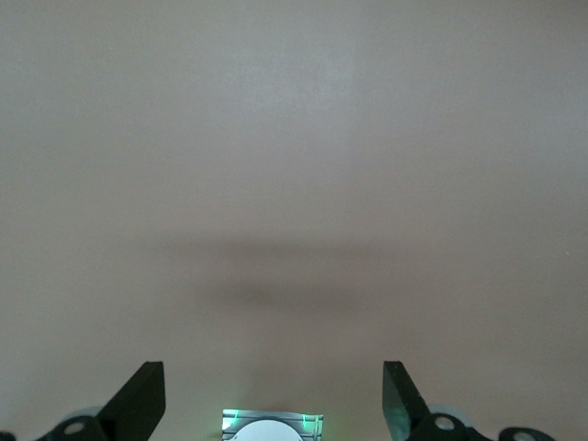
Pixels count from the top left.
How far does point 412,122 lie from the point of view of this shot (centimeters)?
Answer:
60.5 centimeters.
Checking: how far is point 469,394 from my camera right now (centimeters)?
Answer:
71.2 centimeters.
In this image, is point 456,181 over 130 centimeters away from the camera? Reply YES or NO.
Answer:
NO.
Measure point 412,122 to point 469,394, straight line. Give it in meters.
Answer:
0.536 meters.
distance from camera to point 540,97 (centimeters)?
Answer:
59.8 centimeters.
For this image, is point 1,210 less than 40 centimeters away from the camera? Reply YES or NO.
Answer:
NO.
